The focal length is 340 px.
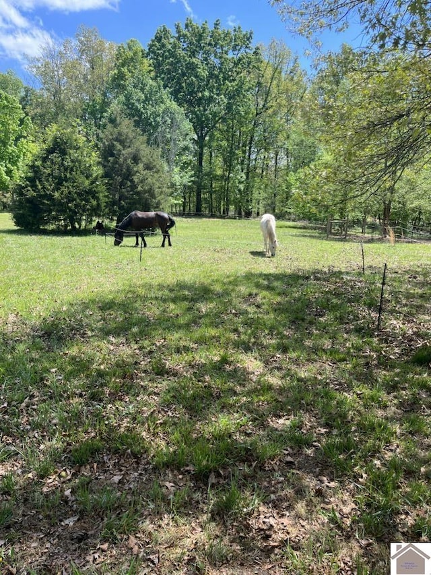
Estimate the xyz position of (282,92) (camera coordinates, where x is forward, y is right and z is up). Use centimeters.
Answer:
(3878, 768, 2231)

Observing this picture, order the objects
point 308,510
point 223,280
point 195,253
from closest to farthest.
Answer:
point 308,510 → point 223,280 → point 195,253

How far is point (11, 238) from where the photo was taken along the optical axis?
15273mm

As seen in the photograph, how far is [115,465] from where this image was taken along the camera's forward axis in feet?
9.52

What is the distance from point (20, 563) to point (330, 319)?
5351mm

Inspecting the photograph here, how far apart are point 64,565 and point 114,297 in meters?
5.42

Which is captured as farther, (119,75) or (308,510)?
(119,75)

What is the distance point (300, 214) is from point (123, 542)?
30.8 meters

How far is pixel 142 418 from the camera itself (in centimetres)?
346

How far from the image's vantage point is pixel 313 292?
7773 millimetres

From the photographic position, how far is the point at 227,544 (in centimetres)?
221

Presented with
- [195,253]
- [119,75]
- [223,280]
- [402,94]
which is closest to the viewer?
[402,94]

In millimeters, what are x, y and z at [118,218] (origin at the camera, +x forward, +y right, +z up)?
(21031, -6050, 4271)

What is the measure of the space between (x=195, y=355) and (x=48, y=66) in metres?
42.5

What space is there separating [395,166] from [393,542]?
6.37 m

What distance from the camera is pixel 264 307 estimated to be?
6.73 m

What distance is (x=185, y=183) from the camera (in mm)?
36094

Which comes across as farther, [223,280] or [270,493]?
[223,280]

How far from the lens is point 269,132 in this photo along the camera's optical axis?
131 ft

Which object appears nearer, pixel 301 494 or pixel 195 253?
pixel 301 494

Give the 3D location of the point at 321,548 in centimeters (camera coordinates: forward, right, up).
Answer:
(217, 68, -167)

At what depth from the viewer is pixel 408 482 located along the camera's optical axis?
2.66m

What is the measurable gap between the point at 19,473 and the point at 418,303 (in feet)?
23.9
